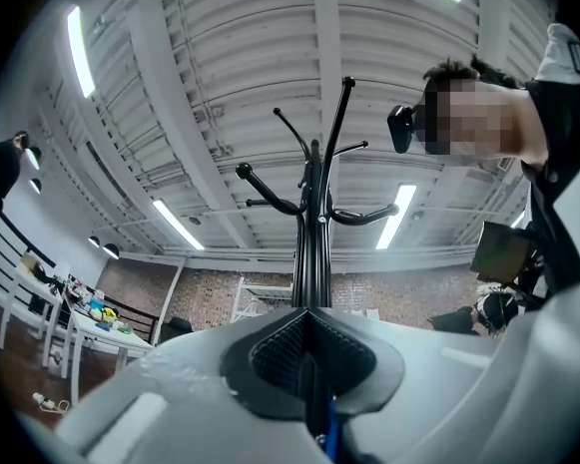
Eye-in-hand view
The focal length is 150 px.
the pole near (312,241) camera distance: 0.201 meters
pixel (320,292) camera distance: 0.146 meters
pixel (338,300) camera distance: 2.493 meters
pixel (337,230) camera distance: 2.633 meters
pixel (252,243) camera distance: 3.155 meters
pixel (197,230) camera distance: 3.114 meters
